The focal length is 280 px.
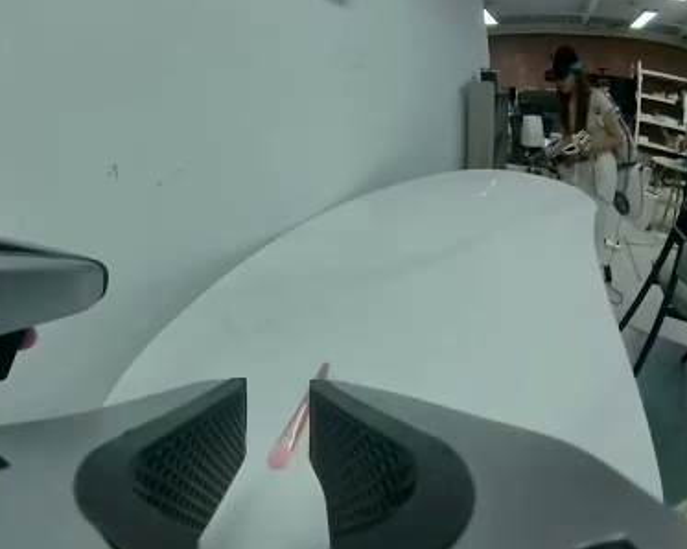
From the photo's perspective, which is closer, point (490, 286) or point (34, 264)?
point (34, 264)

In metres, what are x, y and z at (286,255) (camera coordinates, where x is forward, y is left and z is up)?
(0.484, 0.100, 0.033)

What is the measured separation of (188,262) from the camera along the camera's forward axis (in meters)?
0.402

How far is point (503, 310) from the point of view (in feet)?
1.140

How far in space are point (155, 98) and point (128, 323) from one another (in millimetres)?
339

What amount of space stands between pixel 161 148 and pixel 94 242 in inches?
6.42

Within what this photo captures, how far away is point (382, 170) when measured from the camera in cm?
80.0

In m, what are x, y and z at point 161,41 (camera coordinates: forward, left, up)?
(0.252, 0.234, 0.324)

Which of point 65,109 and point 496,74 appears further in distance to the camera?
point 496,74

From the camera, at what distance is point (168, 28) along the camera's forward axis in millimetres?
251

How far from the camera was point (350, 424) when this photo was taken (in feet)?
0.273

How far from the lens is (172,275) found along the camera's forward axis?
38.5 cm

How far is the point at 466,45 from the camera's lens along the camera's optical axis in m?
1.224

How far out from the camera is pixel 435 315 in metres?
0.349

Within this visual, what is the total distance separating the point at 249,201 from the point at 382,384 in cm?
36.7

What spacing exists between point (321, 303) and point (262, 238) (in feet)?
0.707

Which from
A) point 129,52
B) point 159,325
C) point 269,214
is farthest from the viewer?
point 269,214

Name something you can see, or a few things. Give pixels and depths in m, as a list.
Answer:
- bench (466, 275): 0.412 m
- stick (293, 432): 0.229 m
